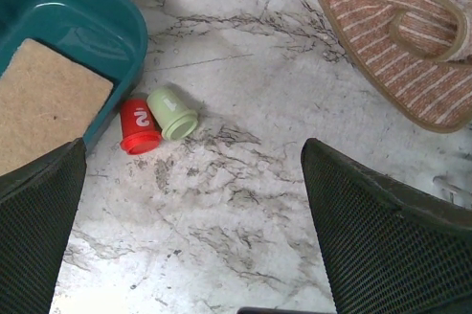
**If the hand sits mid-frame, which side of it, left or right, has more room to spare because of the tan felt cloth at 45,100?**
Right

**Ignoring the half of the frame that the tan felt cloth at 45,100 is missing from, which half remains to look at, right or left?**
Left

